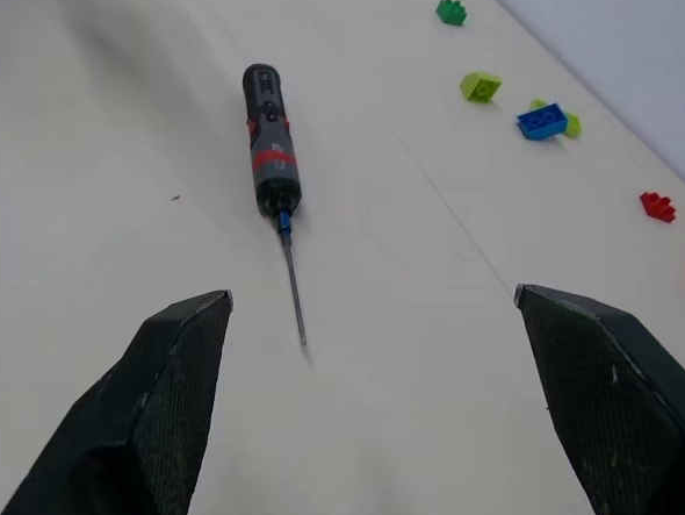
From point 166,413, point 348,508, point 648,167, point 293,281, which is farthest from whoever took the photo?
point 648,167

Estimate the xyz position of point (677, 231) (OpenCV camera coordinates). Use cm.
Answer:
(38.9, -3.0, 53.3)

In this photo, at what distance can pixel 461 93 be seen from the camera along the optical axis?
0.54 metres

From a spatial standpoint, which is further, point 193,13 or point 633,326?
point 193,13

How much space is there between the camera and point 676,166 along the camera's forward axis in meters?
0.61

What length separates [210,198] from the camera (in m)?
0.33

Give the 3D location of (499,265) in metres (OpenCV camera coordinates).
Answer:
(0.134, 0.007, 0.390)

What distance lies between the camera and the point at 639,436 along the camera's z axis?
0.209 feet

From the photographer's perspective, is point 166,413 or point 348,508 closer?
point 166,413

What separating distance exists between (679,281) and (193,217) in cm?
48.5

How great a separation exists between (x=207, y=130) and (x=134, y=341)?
323 millimetres

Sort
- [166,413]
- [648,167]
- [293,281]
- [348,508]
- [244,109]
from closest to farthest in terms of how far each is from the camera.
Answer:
[166,413]
[348,508]
[293,281]
[244,109]
[648,167]

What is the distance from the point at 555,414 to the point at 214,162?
312 millimetres

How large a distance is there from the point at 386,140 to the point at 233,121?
14.5 centimetres

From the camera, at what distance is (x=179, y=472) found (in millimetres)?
69

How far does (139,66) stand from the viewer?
38.0 centimetres

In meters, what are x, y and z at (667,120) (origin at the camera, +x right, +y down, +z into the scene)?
(0.428, -0.181, 0.607)

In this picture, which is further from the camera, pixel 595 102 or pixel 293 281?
pixel 595 102

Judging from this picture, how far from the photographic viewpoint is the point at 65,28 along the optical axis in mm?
377

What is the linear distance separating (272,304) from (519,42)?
610 millimetres

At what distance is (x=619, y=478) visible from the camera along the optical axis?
0.07 metres

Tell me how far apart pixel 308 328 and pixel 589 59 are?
61.1 centimetres

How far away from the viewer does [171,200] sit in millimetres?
313
